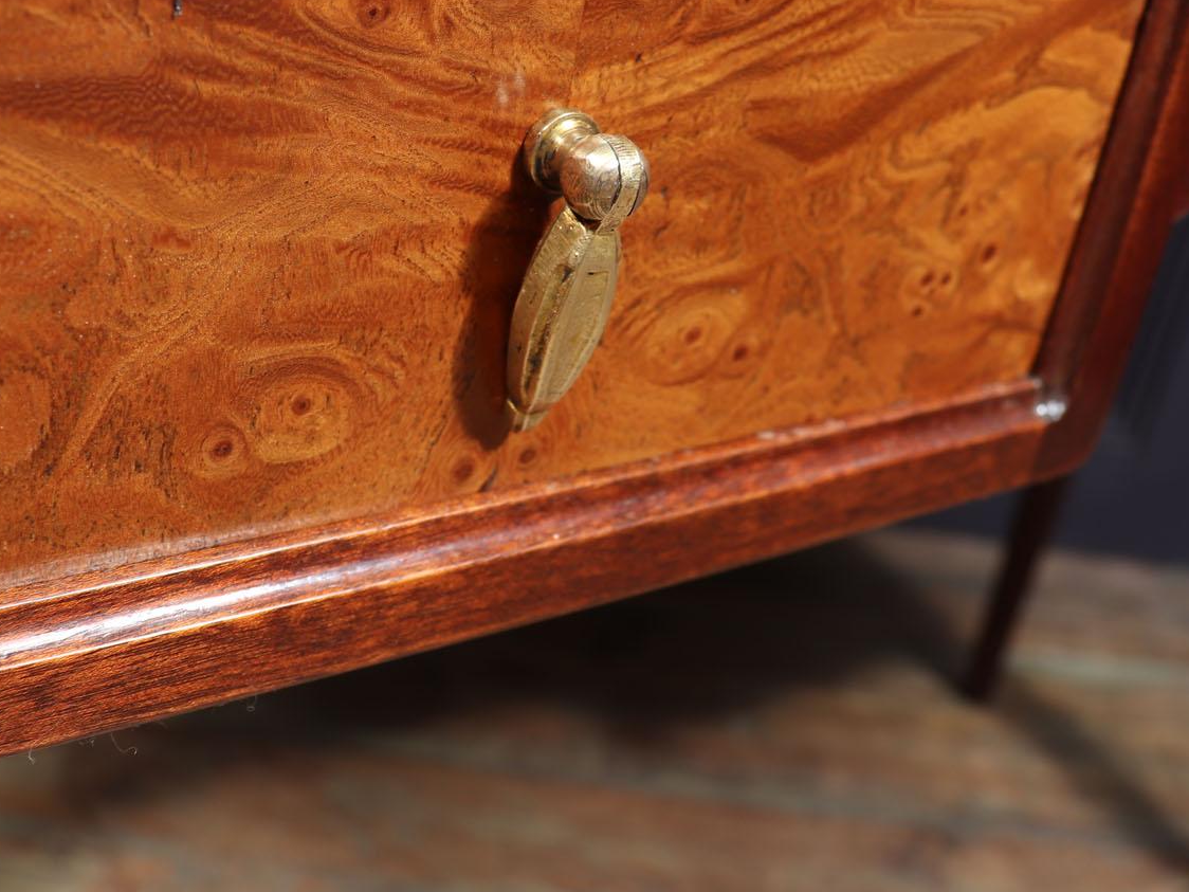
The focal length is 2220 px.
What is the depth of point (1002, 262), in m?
0.45
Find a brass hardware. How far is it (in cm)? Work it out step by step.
Position in the image: (570, 258)
Opposite edges: (528, 428), (596, 127)
Apparent size = √((596 - 528)² + (428 - 127)²) = 309 px
Physical size ≈ 5.3 cm
Distance from the camera = focal length × physical size / apparent size = 2220 × 5.3 / 309 = 38.1 cm
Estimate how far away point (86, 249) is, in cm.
35.4
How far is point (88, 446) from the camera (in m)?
0.37
